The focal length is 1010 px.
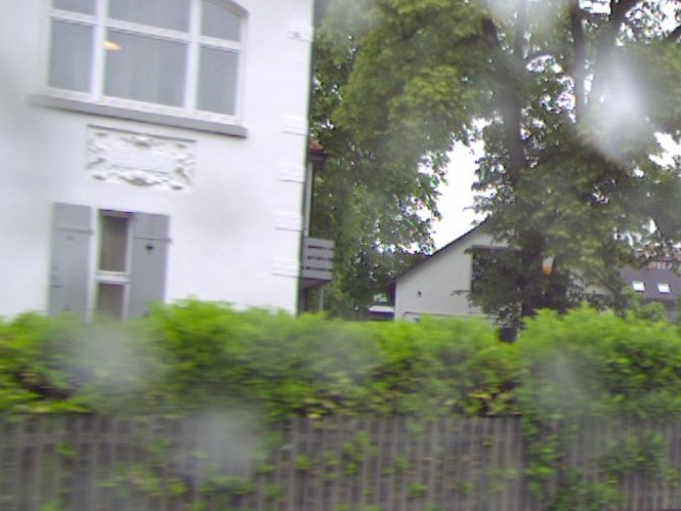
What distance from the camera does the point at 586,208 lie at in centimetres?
2317

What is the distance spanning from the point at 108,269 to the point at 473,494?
30.5 ft

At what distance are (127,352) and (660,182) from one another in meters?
22.2

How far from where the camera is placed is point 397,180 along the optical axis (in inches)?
1662

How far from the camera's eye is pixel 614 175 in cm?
2573

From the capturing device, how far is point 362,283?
71.9 meters

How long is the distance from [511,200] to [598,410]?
52.4 feet

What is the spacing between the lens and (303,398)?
24.5 feet

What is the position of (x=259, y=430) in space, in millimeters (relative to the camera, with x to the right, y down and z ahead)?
(-554, 1184, 7206)

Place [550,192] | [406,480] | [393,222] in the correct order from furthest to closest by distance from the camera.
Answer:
1. [393,222]
2. [550,192]
3. [406,480]

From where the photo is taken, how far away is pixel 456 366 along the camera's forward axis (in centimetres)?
787

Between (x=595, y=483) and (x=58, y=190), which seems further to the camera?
(x=58, y=190)

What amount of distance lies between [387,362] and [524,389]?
1.27 metres

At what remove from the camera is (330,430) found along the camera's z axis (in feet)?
24.3

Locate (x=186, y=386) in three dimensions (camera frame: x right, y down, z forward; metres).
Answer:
(-1.01, 0.86, 7.08)

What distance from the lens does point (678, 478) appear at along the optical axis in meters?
8.52

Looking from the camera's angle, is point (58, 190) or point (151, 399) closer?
point (151, 399)

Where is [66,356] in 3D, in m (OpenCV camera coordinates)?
(-1.74, 0.65, 6.95)

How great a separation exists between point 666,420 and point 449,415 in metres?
2.15

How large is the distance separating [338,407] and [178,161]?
9083mm

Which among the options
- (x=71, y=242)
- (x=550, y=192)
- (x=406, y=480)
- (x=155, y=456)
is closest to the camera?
(x=155, y=456)

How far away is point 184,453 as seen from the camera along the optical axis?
7034mm

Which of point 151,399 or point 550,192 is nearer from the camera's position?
point 151,399
